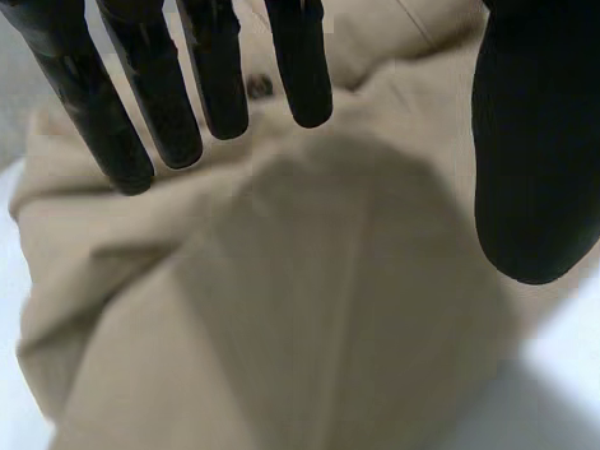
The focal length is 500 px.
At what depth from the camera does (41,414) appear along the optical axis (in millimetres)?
274

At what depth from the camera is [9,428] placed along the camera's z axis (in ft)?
0.917

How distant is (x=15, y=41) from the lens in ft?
2.220

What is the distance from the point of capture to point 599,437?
0.564 ft

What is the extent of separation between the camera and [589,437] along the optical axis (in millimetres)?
173

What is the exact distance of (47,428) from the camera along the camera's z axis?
26.1cm
